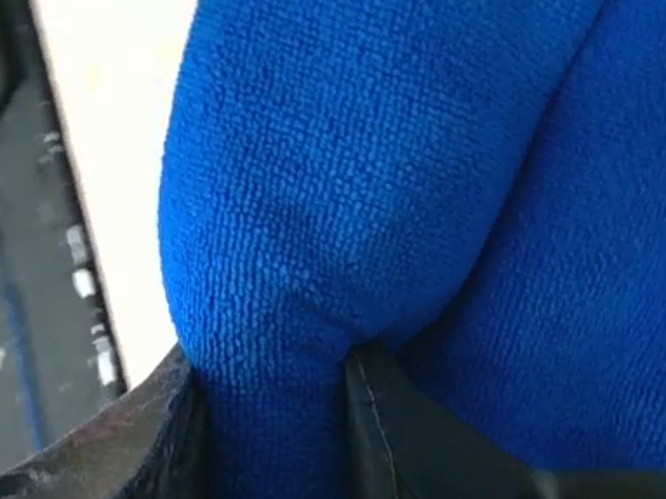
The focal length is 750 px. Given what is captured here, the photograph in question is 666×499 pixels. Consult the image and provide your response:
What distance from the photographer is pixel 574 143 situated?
123 millimetres

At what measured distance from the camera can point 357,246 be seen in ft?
0.36

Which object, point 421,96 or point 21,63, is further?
point 21,63

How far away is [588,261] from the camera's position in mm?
121

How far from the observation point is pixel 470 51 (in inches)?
4.21

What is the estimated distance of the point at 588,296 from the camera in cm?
12.1

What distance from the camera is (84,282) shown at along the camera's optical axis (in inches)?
10.93

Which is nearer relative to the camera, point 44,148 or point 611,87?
point 611,87

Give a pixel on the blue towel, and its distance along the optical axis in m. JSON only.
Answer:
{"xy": [614, 126], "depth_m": 0.120}

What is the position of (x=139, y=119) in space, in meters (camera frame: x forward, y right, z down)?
(0.253, -0.066, -0.044)

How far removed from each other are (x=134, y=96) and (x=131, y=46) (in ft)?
0.06

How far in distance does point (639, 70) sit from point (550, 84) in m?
0.01

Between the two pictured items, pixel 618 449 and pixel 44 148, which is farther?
pixel 44 148

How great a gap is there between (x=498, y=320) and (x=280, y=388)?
4.0cm

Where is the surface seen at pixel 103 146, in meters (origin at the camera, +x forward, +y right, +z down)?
(0.270, -0.084, -0.037)

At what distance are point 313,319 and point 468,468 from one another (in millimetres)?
38

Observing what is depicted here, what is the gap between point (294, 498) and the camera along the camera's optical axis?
114 mm

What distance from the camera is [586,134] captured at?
122mm
